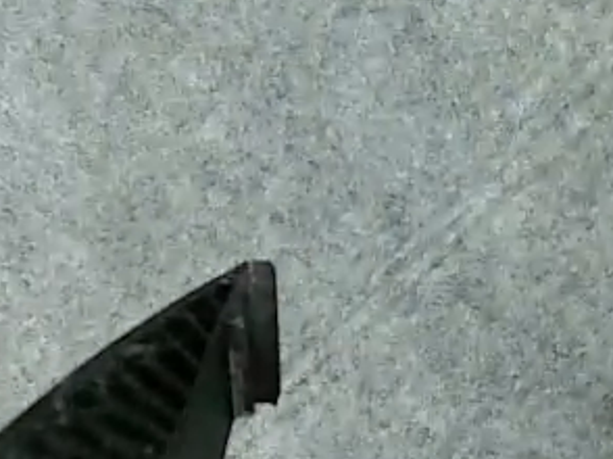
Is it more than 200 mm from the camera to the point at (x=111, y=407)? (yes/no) No.
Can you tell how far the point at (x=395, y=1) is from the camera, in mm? 270
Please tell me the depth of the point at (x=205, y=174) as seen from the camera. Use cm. 27.7
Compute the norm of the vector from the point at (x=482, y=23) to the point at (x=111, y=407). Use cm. 19.7
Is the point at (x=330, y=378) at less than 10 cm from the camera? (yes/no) No.
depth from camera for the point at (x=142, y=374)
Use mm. 109
